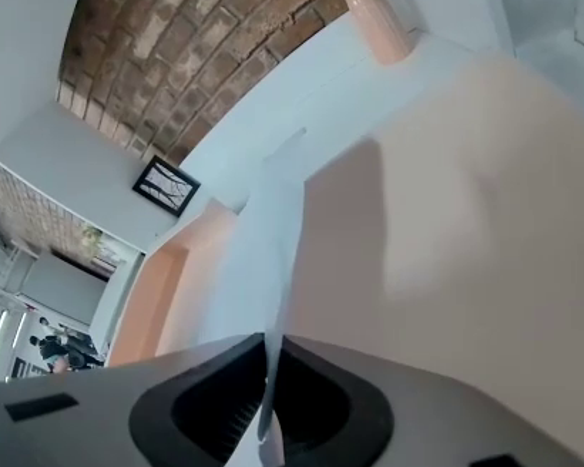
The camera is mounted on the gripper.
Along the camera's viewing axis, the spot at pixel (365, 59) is 302 mm out.
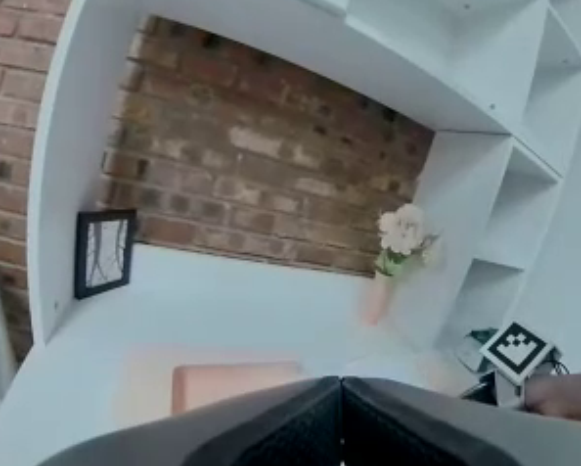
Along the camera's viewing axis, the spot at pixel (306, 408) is 82 mm out.
